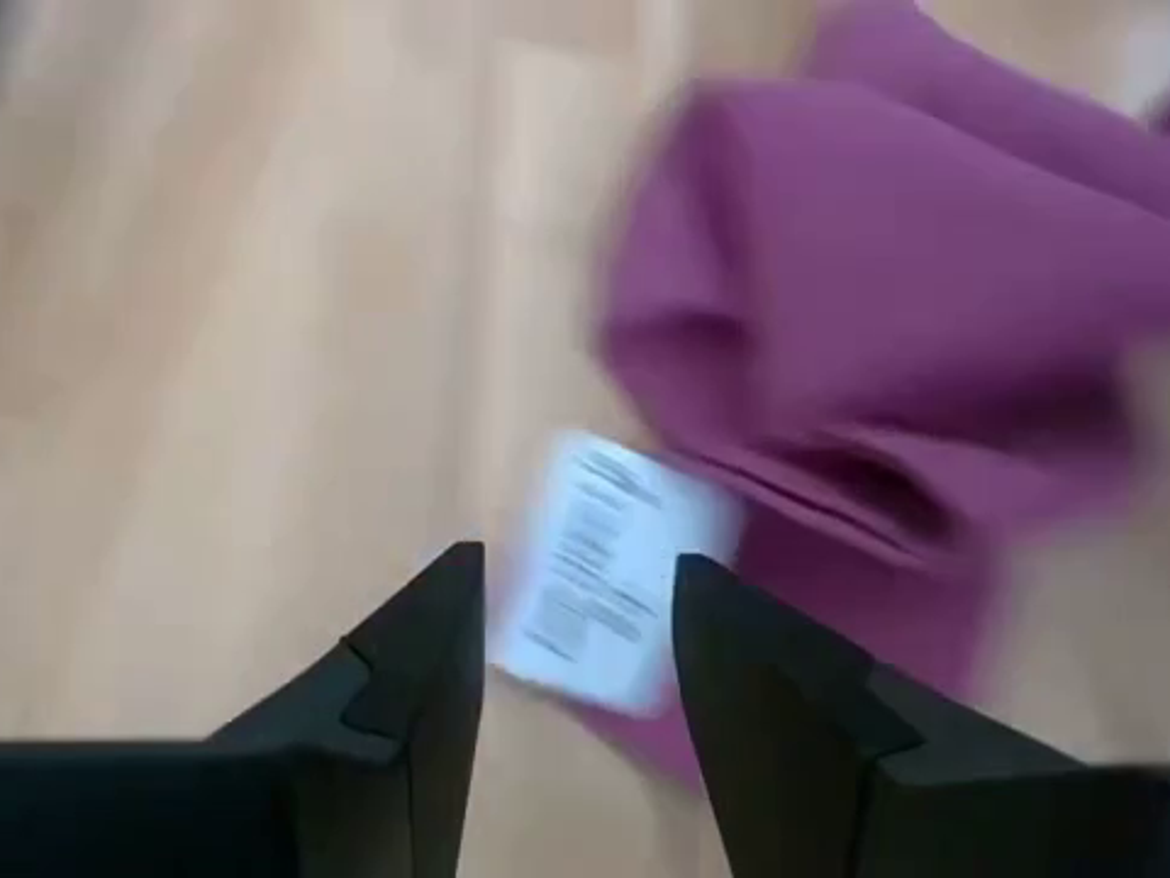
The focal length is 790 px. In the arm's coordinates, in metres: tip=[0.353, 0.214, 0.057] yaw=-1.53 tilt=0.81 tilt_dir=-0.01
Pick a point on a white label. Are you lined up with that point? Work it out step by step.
White label: pixel (600, 581)
Going straight down, the gripper lands at: (541, 656)
Error right in the image ≈ 0.014 m
Error up in the image ≈ 0.016 m
Image right, in the arm's axes = (cos(yaw), sin(yaw)) = (cos(-1.53), sin(-1.53)) = (0.041, -0.999)
Image up, in the arm's axes = (-sin(yaw), cos(yaw)) = (0.999, 0.041)
Move = error right × image right + error up × image up = 0.014 × (0.041, -0.999) + 0.016 × (0.999, 0.041) = (0.017, -0.013) m
Goal = tip + move = (0.353, 0.214) + (0.017, -0.013) = (0.370, 0.201) m
Length of the move = √(0.017² + (-0.013)²) = 0.021 m
Lined up (within 0.02 m)? 0.021 ≥ 0.02, so no
